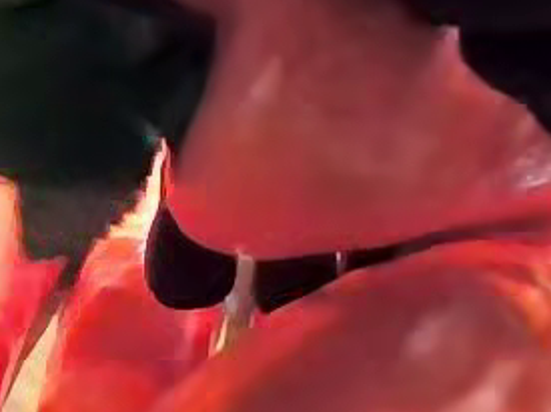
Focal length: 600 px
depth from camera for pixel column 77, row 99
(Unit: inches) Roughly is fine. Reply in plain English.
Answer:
Along the camera's viewing axis, pixel column 77, row 99 is 3 inches out.
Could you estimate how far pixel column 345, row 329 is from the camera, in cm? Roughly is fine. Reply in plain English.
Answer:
Pixel column 345, row 329 appears at a camera distance of 8 centimeters.
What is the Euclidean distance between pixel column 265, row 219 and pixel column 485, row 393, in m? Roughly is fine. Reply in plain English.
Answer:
Pixel column 265, row 219 and pixel column 485, row 393 are 0.03 meters apart.
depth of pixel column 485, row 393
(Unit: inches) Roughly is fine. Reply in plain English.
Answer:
In this image, the depth of pixel column 485, row 393 is roughly 3 inches.
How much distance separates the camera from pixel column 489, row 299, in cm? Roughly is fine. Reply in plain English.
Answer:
Pixel column 489, row 299 lies at roughly 8 centimeters from the camera.
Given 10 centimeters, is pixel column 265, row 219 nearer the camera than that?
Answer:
Yep.
